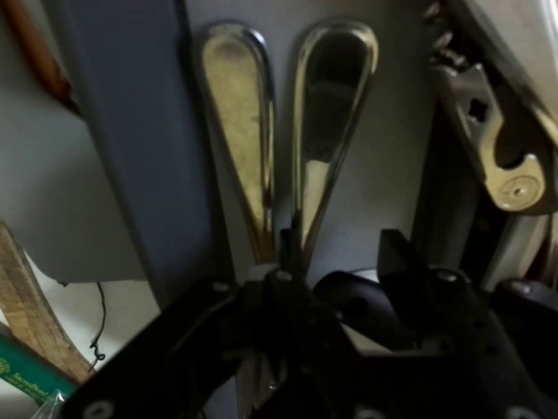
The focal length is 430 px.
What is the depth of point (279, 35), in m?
0.131
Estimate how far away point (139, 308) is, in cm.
22.7
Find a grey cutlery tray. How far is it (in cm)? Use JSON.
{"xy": [129, 128], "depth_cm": 11.5}
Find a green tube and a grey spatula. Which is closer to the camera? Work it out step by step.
Green tube: pixel (13, 364), depth: about 23.4 cm
Grey spatula: pixel (42, 186), depth: about 16.0 cm
Compare the depths: 16.0 < 23.4
Closer: grey spatula
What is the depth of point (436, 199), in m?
0.173
